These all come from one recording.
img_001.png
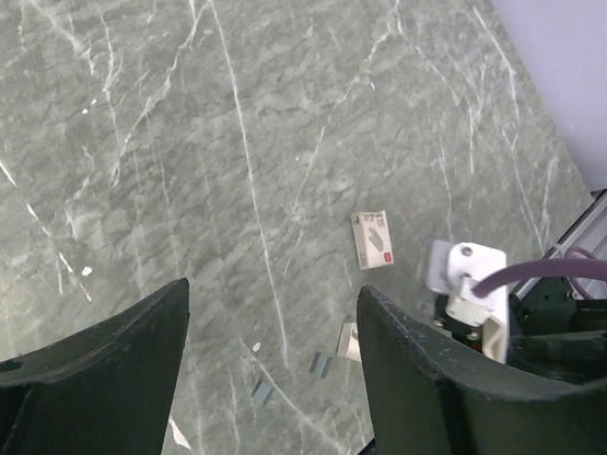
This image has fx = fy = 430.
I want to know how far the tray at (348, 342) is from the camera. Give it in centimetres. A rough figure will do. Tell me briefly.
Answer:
The depth of the tray at (348, 342) is 39 cm.
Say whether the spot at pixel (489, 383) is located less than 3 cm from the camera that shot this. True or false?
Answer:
false
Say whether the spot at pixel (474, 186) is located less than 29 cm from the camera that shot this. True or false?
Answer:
false
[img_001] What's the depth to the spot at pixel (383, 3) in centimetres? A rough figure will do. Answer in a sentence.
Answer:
From the lens, the spot at pixel (383, 3) is about 48 cm away.
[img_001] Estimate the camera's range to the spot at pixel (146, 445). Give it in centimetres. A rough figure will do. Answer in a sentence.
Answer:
The distance between the lens and the spot at pixel (146, 445) is 10 cm.
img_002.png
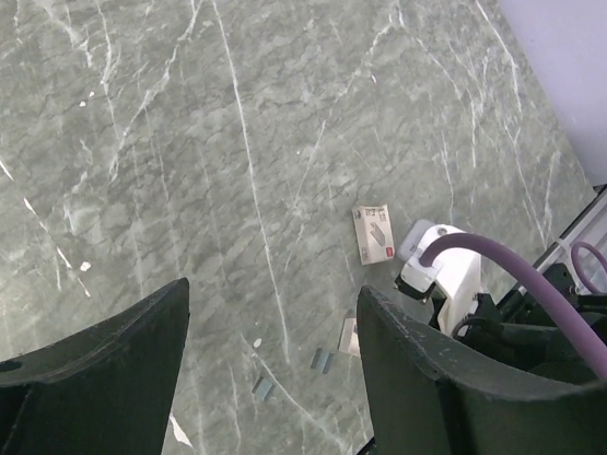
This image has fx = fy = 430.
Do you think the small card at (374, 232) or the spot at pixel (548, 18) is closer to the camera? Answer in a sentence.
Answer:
Of the small card at (374, 232) and the spot at pixel (548, 18), the shallower in depth is the small card at (374, 232).
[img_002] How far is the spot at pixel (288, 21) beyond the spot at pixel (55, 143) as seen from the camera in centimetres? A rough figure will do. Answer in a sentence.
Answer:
The range offset of the spot at pixel (288, 21) beyond the spot at pixel (55, 143) is 11 cm.
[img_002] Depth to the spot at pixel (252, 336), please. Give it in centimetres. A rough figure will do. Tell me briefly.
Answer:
The depth of the spot at pixel (252, 336) is 34 cm.
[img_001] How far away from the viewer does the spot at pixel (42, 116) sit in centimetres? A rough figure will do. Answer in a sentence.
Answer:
The spot at pixel (42, 116) has a depth from the camera of 31 cm.
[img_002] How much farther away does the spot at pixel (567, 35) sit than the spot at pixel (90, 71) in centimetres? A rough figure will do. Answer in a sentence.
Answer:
From the camera, the spot at pixel (567, 35) is more distant than the spot at pixel (90, 71) by 24 cm.
